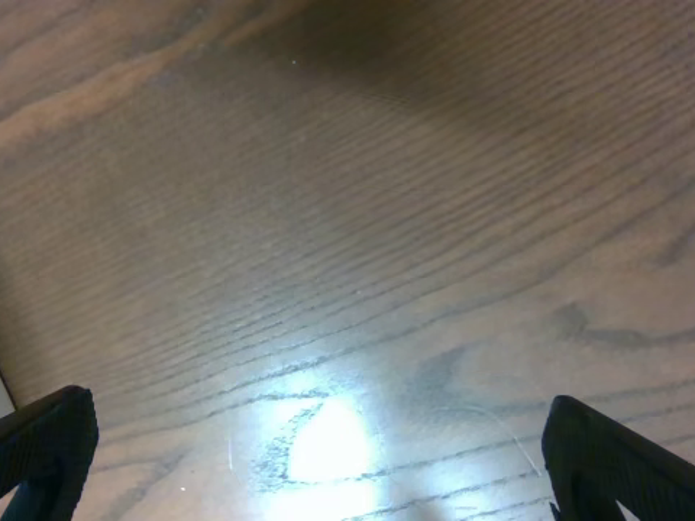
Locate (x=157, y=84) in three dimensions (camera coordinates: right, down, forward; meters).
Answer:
(-0.094, -0.086, 0.223)

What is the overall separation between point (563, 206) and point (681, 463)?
0.176m

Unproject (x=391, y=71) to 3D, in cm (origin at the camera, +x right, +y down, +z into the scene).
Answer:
(2.0, -8.8, 22.0)

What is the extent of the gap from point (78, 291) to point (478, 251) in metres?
0.208

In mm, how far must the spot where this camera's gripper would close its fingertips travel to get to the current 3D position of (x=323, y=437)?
166

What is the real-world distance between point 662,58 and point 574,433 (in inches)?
7.98

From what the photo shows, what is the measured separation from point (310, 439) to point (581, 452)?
188mm

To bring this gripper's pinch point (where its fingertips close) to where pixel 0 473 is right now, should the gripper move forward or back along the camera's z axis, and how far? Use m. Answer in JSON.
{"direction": "back", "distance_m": 0.027}

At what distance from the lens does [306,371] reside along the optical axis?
0.244 meters

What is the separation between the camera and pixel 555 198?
0.744 feet

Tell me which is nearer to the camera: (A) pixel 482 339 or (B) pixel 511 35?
(B) pixel 511 35

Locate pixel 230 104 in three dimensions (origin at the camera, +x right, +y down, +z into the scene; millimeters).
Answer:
(-57, -76, 224)

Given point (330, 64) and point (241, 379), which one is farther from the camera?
point (241, 379)

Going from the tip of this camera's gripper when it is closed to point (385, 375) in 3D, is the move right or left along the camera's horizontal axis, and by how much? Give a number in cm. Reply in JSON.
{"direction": "right", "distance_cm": 2.7}

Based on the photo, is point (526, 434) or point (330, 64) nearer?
point (330, 64)

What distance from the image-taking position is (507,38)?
0.710 ft

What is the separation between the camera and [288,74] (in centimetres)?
22.1

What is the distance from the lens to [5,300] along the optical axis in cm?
24.3

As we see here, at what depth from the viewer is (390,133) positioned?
22.4 cm

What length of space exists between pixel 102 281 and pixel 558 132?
0.238 m

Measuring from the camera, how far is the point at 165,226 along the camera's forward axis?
0.234m

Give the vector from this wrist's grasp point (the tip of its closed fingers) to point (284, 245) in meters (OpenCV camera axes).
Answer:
(-0.024, -0.042, 0.139)

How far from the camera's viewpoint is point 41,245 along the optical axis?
0.238 m

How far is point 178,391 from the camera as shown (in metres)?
0.248

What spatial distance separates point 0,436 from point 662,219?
259 mm
